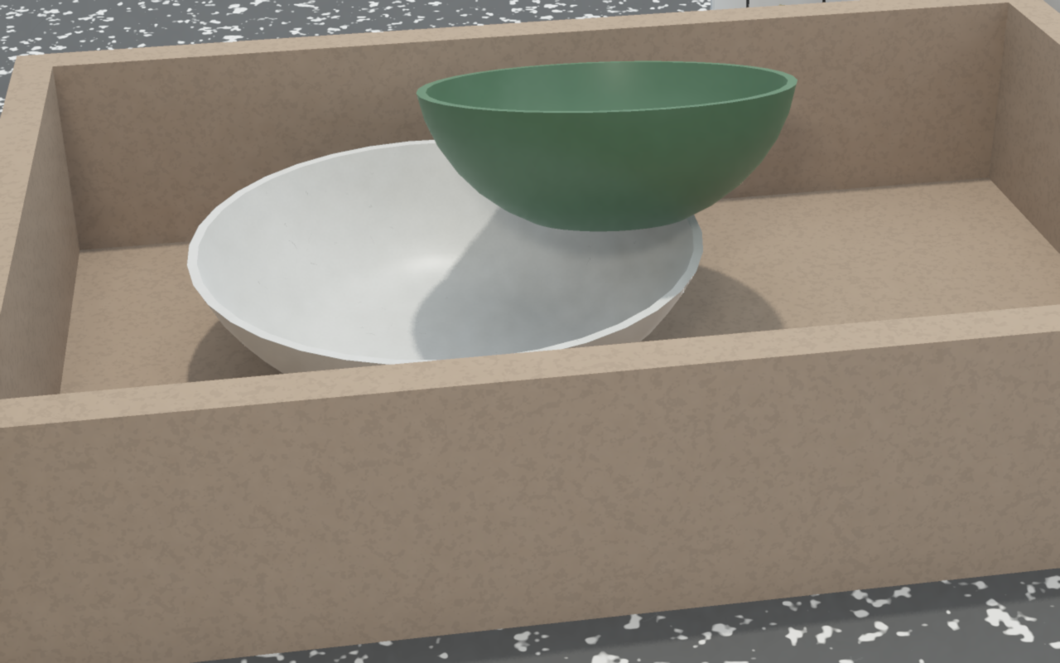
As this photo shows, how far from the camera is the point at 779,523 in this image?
0.478m

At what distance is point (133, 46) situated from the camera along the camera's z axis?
2.884 feet

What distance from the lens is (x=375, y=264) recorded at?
0.640 meters

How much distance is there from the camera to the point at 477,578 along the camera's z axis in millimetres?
471

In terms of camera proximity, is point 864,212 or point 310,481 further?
point 864,212

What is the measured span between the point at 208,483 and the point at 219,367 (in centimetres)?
15.7

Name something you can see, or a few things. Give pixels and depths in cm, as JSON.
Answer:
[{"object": "bowl", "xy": [608, 147], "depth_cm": 52.8}]

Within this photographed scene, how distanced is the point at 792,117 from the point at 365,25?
28.3cm

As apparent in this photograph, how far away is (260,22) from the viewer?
35.72 inches

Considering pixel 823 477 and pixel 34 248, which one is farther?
pixel 34 248

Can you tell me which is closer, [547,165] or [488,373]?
[488,373]

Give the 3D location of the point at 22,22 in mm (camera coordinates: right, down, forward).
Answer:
(-254, -154, 913)

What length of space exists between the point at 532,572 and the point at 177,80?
267 mm

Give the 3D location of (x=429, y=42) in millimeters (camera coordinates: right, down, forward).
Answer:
(-36, -104, 659)

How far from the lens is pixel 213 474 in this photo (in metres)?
0.444

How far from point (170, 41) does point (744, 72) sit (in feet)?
1.226

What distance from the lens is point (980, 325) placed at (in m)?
0.466

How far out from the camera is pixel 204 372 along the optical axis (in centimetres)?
59.5
